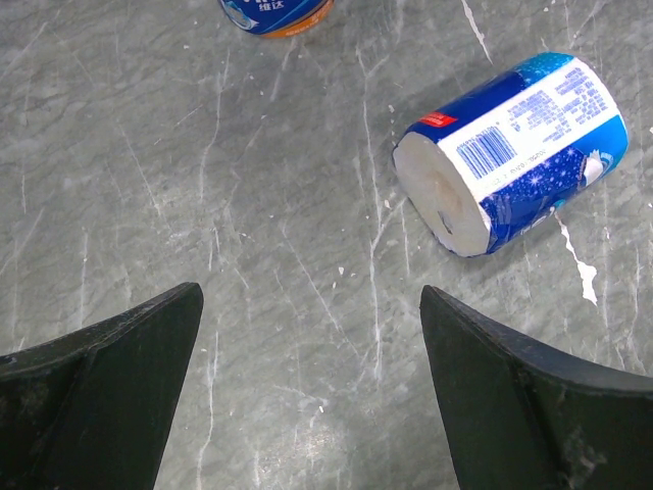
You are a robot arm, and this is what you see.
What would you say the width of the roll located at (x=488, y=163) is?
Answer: 9.3 cm.
